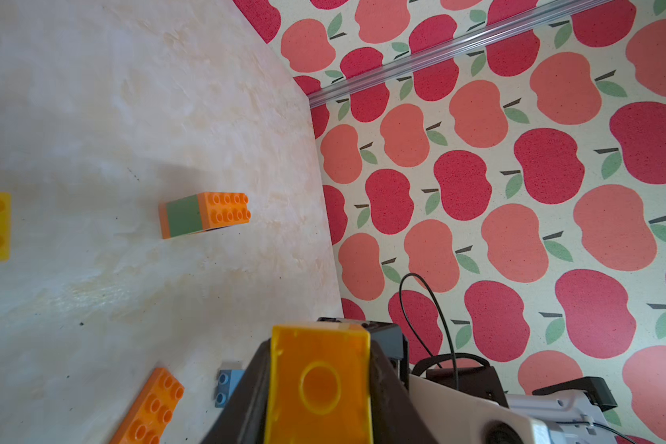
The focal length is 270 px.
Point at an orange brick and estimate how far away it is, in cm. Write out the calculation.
Position in the image: (149, 416)
Edge pixels: (133, 403), (167, 424)
Size in pixels = sqrt((167 - 133)^2 + (424 - 403)^2) = 40 px
True size: about 3.1 cm
Distance = focal length * true size / size in pixels = 270 * 3.1 / 40 = 20.9 cm
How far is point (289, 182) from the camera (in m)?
0.578
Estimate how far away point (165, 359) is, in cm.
23.7
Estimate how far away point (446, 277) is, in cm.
73.5
